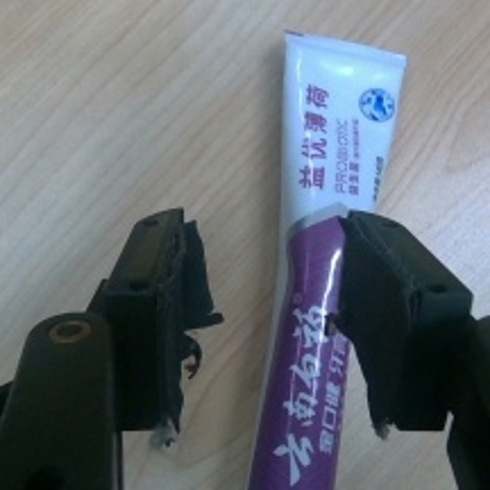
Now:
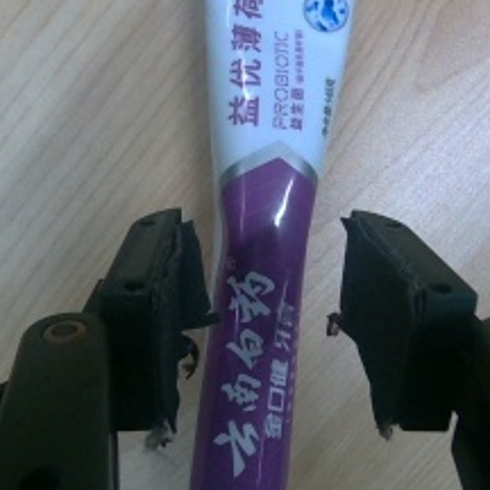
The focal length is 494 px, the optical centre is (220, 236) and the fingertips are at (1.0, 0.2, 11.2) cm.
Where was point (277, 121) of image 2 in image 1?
[338, 186]
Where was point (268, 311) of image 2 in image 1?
[326, 340]
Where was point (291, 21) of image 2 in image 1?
[350, 111]
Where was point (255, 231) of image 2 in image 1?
[317, 273]
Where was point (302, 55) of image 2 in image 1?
[358, 137]
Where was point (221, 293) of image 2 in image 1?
[284, 323]
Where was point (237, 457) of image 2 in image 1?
[293, 467]
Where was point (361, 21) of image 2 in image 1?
[403, 115]
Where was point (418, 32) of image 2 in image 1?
[448, 126]
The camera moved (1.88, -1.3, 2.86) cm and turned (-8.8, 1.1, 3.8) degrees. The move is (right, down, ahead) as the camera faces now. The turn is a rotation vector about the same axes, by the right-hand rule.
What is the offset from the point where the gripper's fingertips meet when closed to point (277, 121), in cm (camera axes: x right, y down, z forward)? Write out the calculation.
In image 1: (338, 186)
Lens distortion: small
Without the rotation = (338, 186) rotated by (8.8, -1.1, -3.8) degrees = (325, 100)
Shift in x = 325 − 277 = 48 px
Pixels from centre = 325 − 220 = 105 px
Depth = (focal length × move right − pixels from centre × move ahead) / shift = (494 × 1.88 − 105 × 2.86) / 48 = (928.72 − 300.3) / 48 = 628.42 / 48 = 13.1 cm
Right of the camera = (x − centre x) × depth / focal length = (277 − 220) × 13.1 / 494 = 1.5 cm
Down from the camera = (y − centre y) × depth / focal length = (121 − 236) × 13.1 / 494 = -3.0 cm
From the fingertips = (right, down, depth) − fingertips = (1.5, -3.0, 13.1) − (1.0, 0.2, 11.2) = (0.5, -3.2, 1.9) cm
Would closing now pinch that exact spot? no
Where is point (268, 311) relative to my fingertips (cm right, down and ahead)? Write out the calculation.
In image 1: (326, 340)
Lens distortion: small
Without the rotation = (326, 340) rotated by (8.8, -1.1, -3.8) degrees = (318, 256)
Shift in y = 256 − 311 = -55 px
Pixels from centre = 256 − 236 = 20 px
Depth = (focal length × move down − pixels from centre × move ahead) / shift = (494 × (-1.3) − 20 × 2.86) / (-55) = (-642.2 − 57.2) / (-55) = -699.4 / (-55) = 12.7 cm
Right of the camera = (x − centre x) × depth / focal length = (268 − 220) × 12.7 / 494 = 1.2 cm
Down from the camera = (y − centre y) × depth / focal length = (311 − 236) × 12.7 / 494 = 1.9 cm
From the fingertips = (right, down, depth) − fingertips = (1.2, 1.9, 12.7) − (1.0, 0.2, 11.2) = (0.2, 1.7, 1.5) cm
Would closing now pinch that exact spot? no
